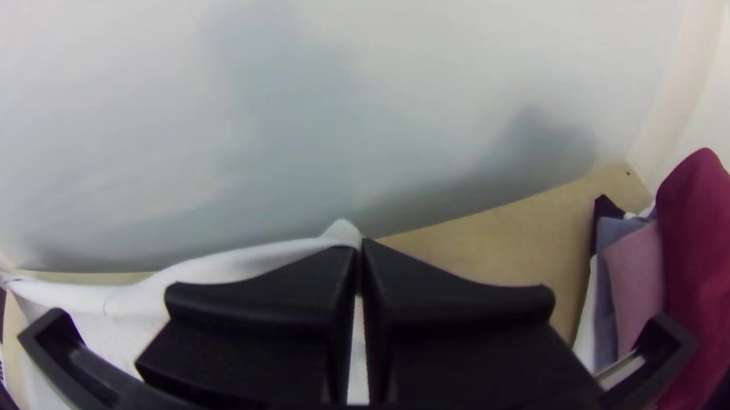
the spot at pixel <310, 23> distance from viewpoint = 137 millimetres.
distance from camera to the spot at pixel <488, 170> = 301 millimetres.
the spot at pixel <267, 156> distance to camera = 206 millimetres.
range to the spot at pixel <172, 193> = 204 millimetres.
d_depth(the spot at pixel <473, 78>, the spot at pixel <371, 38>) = 43 millimetres.
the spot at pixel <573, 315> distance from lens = 169 millimetres.
